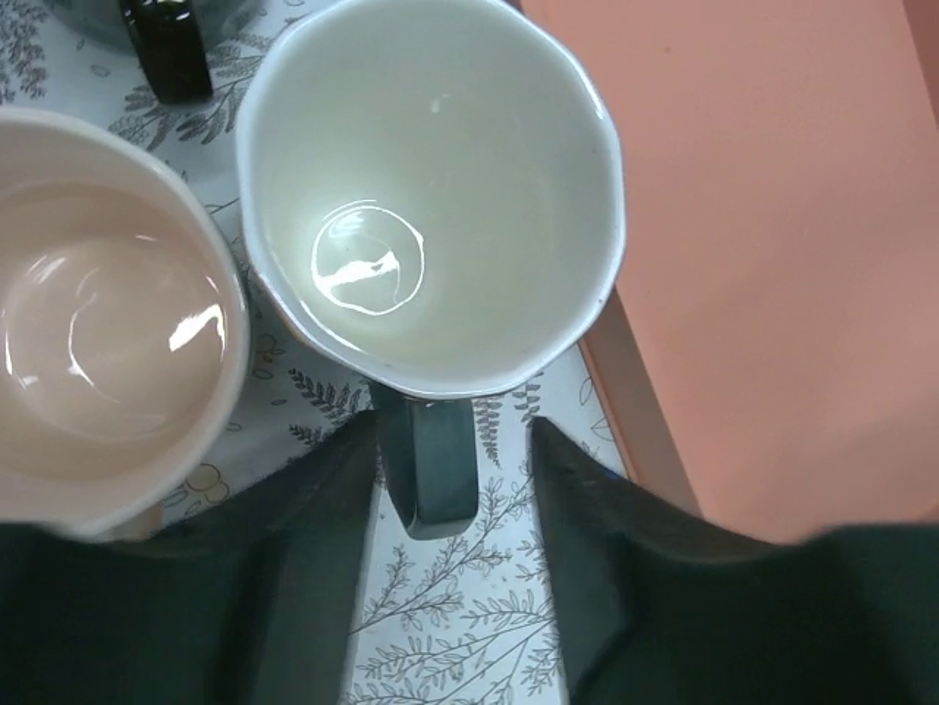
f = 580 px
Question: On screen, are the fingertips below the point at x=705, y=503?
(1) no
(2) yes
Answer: 1

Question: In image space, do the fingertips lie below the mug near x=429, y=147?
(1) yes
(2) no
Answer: 1

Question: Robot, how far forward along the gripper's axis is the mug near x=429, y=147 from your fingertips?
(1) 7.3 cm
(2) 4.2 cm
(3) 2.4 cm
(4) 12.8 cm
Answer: 2

